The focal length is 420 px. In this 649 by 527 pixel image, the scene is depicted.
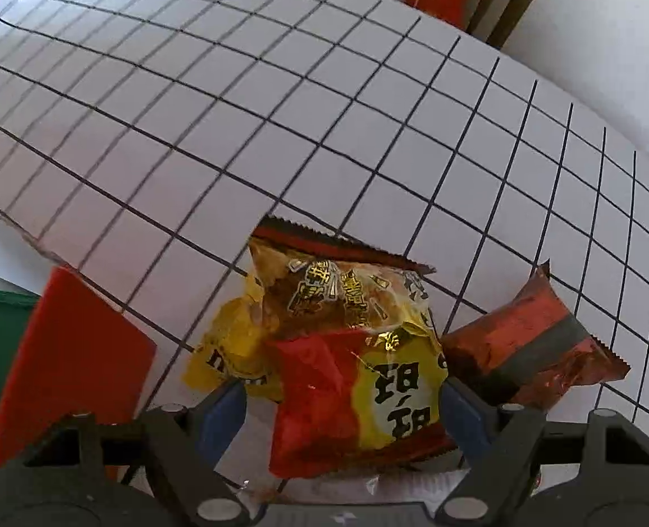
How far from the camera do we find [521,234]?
24.7 cm

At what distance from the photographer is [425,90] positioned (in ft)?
0.929

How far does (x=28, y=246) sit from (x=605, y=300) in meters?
0.363

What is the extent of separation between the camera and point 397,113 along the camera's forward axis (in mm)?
271

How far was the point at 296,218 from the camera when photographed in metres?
0.232

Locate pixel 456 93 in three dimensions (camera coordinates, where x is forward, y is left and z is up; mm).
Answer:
(287, -97, 129)

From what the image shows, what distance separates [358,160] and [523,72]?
19.5cm

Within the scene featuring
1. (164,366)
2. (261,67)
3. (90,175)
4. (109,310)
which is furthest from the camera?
(261,67)

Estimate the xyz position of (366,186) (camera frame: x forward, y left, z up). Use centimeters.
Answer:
(24.5, -2.5, 4.6)

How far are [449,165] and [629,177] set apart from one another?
7.20 inches

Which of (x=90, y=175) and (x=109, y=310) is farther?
(x=90, y=175)

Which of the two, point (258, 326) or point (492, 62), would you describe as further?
point (492, 62)

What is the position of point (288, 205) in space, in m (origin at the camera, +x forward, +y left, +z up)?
(0.234, 0.020, 0.032)

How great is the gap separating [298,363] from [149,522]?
0.307 feet

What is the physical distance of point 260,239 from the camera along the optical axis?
0.481 feet

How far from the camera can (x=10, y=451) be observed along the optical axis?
0.272 feet

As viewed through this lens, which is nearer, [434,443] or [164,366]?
[434,443]

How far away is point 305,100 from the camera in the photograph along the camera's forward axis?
0.871 ft

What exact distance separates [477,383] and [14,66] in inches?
16.32

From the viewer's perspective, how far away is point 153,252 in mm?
215

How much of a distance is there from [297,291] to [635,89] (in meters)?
1.054

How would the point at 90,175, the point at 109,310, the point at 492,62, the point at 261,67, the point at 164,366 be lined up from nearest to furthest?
the point at 109,310 → the point at 164,366 → the point at 90,175 → the point at 261,67 → the point at 492,62

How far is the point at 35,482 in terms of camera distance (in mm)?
55
